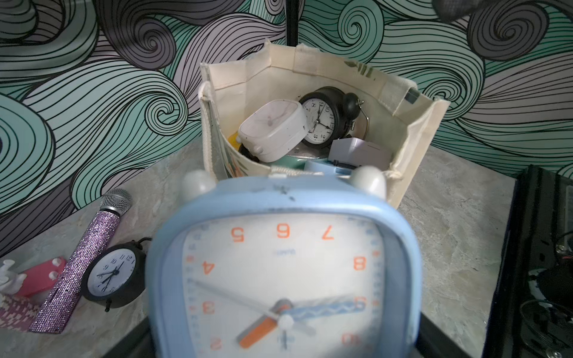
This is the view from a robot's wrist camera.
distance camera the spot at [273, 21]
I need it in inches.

24.6in, roughly.

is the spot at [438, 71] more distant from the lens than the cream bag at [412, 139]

yes

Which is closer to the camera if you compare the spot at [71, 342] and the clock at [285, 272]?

That's the clock at [285, 272].

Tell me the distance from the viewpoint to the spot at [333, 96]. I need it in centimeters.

29.5cm.

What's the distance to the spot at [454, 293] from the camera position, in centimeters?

Its depth is about 31.9cm.

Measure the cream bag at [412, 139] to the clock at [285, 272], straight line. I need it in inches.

Around 7.1in, point to point.

